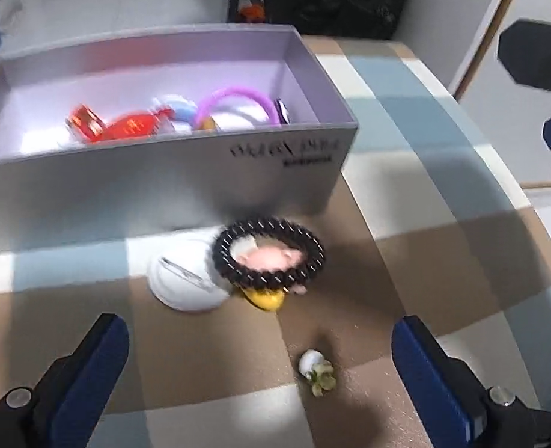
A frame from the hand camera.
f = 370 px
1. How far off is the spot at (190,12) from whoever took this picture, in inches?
47.2 inches
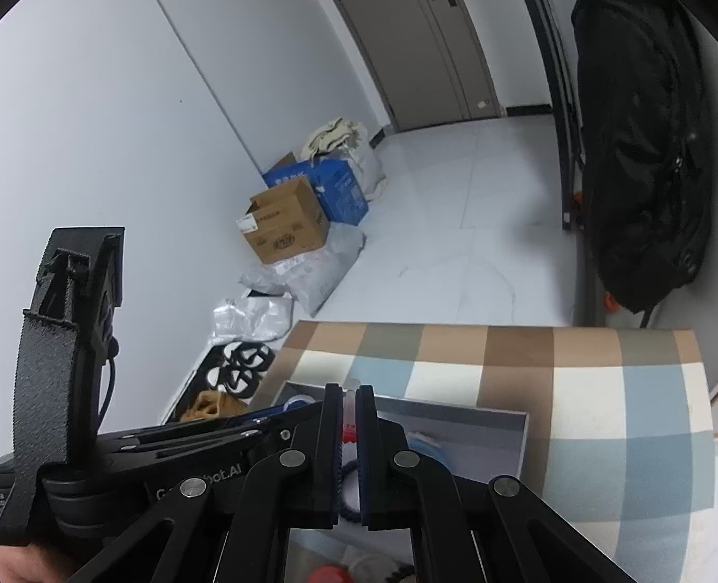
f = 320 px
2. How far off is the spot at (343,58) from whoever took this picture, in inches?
72.2 inches
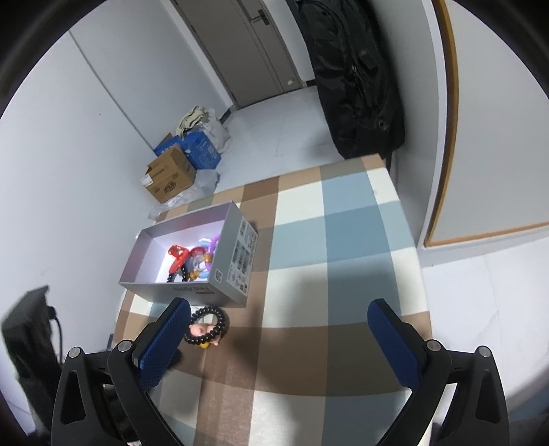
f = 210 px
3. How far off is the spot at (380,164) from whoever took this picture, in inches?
9.9 inches
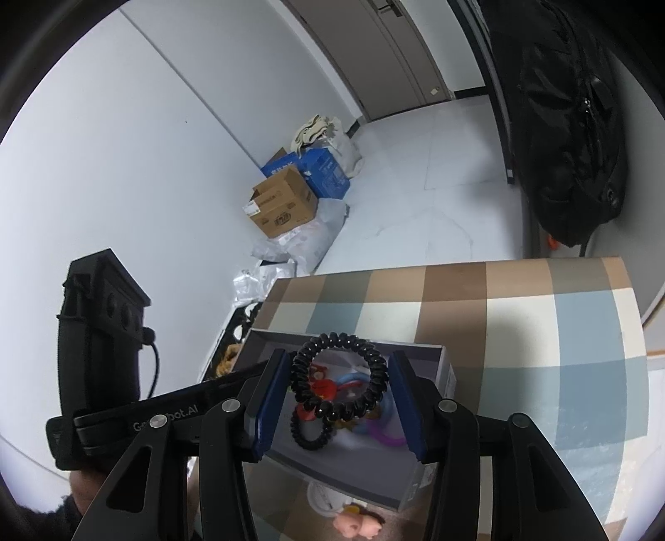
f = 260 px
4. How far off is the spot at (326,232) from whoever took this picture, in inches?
42.8 inches
